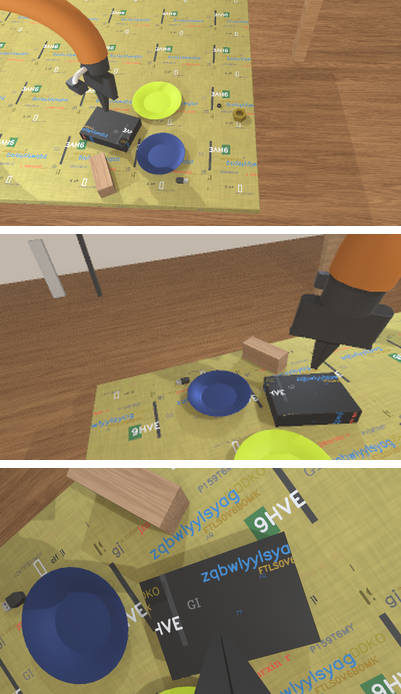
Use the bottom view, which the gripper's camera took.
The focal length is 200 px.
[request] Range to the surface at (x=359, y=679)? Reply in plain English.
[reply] The surface at (x=359, y=679) lies at roughly 216 mm from the camera.
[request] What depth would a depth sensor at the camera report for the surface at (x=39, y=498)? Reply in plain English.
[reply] From the look of it, the surface at (x=39, y=498) is 959 mm from the camera.
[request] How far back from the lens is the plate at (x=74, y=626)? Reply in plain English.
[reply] The camera depth at the plate at (x=74, y=626) is 257 mm.
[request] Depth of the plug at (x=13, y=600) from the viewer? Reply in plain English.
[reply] The depth of the plug at (x=13, y=600) is 261 mm.
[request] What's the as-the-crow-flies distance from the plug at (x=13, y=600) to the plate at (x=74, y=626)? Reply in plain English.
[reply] A string stretched from the plug at (x=13, y=600) to the plate at (x=74, y=626) would measure 88 mm.
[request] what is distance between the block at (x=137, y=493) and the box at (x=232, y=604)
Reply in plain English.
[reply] Taking depth into account, the block at (x=137, y=493) and the box at (x=232, y=604) are 139 mm apart.
